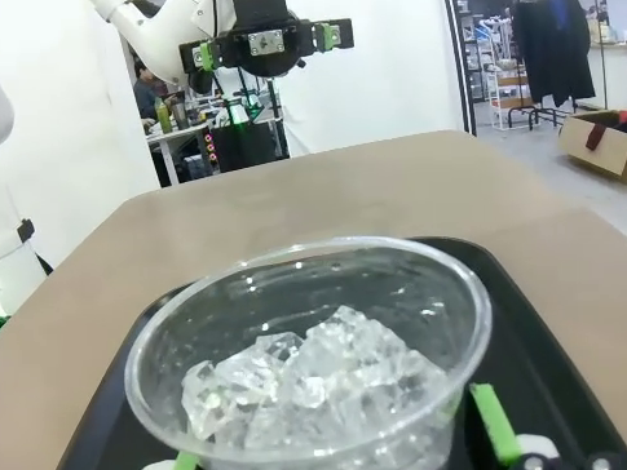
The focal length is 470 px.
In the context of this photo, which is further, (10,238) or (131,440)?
(10,238)

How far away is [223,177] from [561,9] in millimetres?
3887

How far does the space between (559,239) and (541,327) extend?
149mm

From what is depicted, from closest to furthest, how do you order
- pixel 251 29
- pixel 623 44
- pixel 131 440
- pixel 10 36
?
pixel 131 440, pixel 251 29, pixel 10 36, pixel 623 44

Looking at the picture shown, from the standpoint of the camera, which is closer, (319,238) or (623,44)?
(319,238)

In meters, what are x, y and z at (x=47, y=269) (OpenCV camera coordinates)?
(-0.451, 0.054, 0.694)

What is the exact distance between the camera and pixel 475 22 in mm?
5202

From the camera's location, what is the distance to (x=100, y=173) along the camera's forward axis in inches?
60.38

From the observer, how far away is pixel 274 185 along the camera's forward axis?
0.632 metres

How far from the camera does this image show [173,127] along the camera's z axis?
269.5cm

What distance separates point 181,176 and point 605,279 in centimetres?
285.8

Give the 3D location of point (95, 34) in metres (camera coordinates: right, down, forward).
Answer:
(-0.741, -0.695, 1.360)

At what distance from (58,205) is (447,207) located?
155.7cm

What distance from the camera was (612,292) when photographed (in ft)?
0.865

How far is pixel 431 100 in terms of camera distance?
82.84 inches

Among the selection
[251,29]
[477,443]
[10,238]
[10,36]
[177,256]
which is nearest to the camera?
[477,443]

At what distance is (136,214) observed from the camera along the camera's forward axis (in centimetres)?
65.1

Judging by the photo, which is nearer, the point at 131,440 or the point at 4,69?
the point at 131,440

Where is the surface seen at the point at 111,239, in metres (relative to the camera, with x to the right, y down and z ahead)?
(-0.265, 0.004, 0.570)

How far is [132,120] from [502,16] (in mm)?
5185

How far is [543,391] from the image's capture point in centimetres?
20.3

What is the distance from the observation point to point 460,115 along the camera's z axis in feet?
6.950

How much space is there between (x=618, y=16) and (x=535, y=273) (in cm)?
647.8
